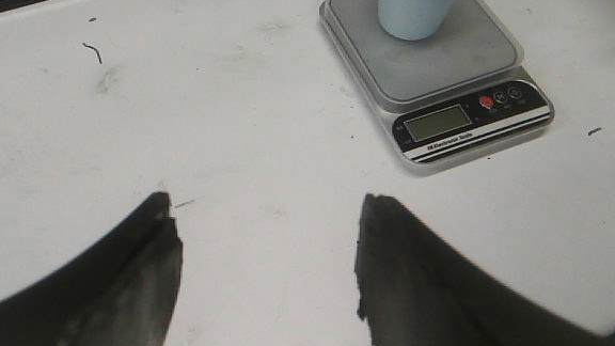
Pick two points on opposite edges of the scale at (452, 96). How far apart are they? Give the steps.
Actual size ≈ 14.5 cm
Opposite edges: (368, 101), (501, 25)
Size in the image = √((501 - 368)² + (101 - 25)²) = 153 px
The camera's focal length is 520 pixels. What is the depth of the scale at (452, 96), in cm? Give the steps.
Distance = focal length · actual size / size in the image = 520 · 14.5 / 153 = 49.3 cm
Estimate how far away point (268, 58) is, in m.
0.515
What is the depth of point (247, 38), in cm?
52.9
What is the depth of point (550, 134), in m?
0.462
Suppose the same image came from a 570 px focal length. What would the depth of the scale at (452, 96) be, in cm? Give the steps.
Distance = focal length · actual size / size in the image = 570 · 14.5 / 153 = 54.0 cm
